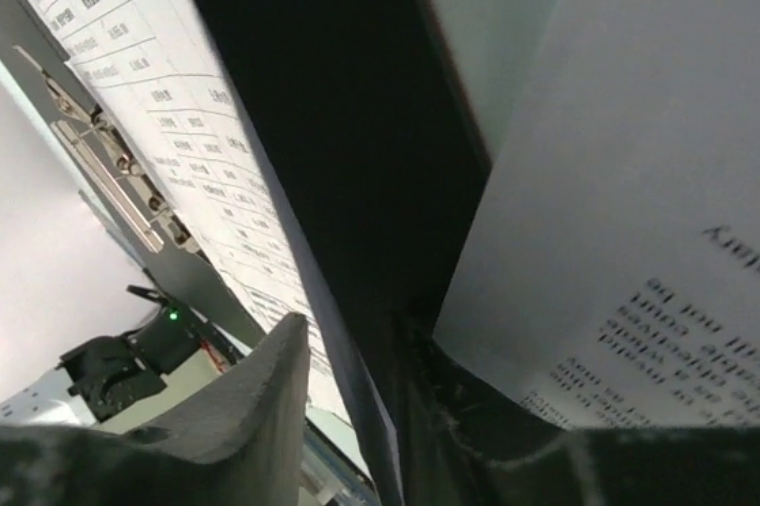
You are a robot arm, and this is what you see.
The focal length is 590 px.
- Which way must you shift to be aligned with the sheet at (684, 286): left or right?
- Easy: right.
